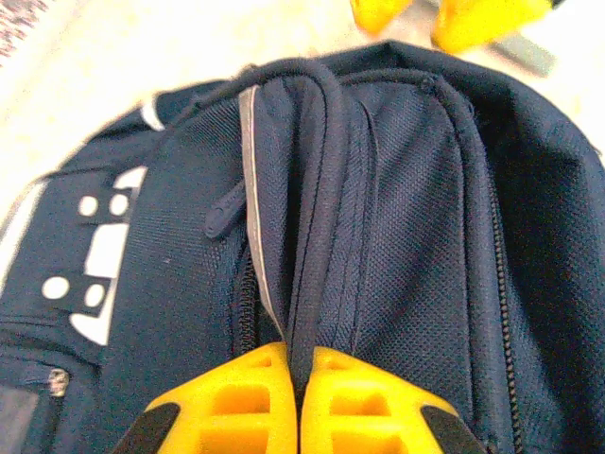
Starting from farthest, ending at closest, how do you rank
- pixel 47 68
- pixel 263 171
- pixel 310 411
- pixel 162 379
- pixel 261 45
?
pixel 47 68 > pixel 261 45 > pixel 162 379 > pixel 263 171 > pixel 310 411

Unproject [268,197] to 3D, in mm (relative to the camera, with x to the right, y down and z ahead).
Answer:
(-8, -10, 113)

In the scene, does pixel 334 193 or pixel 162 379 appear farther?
pixel 162 379

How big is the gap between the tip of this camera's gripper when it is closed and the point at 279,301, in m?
0.018

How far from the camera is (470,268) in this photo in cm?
10.3

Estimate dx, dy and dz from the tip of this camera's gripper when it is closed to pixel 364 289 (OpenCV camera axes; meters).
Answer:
(0.018, -0.017, 0.011)

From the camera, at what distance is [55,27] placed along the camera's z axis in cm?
55.0

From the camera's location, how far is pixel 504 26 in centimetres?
14.2

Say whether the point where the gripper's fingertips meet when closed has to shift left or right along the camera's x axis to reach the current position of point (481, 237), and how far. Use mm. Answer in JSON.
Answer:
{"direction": "right", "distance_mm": 51}

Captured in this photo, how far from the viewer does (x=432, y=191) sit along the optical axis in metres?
0.115

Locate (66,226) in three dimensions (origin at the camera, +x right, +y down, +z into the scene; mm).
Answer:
(-175, -3, 282)

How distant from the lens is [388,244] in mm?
112

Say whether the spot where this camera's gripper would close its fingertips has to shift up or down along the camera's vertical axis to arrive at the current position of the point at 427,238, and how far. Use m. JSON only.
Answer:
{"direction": "up", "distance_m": 0.032}

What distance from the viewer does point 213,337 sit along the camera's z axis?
13.0 centimetres

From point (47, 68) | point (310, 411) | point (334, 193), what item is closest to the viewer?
point (310, 411)

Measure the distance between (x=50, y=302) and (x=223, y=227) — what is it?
0.628 feet

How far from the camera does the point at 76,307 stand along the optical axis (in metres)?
0.244

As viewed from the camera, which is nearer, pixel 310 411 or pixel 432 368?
pixel 310 411

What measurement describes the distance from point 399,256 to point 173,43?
463 mm

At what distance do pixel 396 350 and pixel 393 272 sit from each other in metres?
0.022

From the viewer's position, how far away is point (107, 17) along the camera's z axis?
545mm

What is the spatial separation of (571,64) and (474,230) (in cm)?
27.0

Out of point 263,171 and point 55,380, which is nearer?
point 263,171

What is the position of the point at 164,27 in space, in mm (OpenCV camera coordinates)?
(-174, -266, 484)

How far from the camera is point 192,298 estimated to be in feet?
0.466

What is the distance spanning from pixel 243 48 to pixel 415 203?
368mm

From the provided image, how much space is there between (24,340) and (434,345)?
273 mm
